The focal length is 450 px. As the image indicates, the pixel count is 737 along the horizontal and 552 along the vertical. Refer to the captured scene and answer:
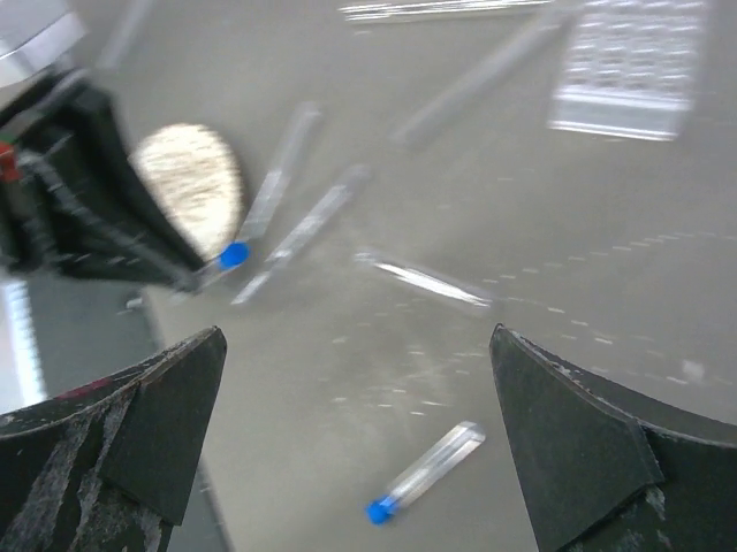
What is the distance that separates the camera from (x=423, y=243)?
12.96 inches

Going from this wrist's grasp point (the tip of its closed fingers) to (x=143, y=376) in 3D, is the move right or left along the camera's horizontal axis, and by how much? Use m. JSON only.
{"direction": "left", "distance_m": 0.047}

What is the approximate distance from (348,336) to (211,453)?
5.22 inches

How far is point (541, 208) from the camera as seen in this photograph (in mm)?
312

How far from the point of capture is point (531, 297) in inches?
11.66

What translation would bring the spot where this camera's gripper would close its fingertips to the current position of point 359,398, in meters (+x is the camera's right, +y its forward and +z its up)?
(-0.002, 0.160, -0.061)

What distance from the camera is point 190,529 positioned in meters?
0.314

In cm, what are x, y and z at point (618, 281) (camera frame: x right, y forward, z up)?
(15.9, 28.4, -0.1)

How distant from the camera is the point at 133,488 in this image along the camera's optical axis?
0.299ft

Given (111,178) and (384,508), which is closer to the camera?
(111,178)

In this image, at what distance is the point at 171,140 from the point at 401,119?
222mm

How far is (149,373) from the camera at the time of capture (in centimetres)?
10.3

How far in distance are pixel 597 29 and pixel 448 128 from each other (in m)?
0.124

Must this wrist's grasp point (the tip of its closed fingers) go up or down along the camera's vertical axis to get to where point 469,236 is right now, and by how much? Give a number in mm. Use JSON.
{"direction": "up", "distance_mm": 51}

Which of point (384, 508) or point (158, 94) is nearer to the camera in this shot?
point (384, 508)

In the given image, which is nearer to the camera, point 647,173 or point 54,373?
point 647,173

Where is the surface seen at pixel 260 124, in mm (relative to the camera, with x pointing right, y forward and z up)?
(-98, 408, 141)

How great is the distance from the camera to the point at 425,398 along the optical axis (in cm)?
29.7

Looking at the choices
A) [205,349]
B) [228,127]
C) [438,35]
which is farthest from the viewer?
[228,127]

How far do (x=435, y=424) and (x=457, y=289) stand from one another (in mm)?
91

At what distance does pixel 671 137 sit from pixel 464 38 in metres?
0.178

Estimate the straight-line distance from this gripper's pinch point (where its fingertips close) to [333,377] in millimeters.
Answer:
178

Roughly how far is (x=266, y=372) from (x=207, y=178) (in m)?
0.184

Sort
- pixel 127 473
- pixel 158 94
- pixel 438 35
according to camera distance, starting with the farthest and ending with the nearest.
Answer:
pixel 158 94, pixel 438 35, pixel 127 473

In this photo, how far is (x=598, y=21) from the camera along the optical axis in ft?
1.082

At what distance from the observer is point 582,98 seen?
299 mm

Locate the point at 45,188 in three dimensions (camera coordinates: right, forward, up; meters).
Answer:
(-0.156, 0.216, 0.045)
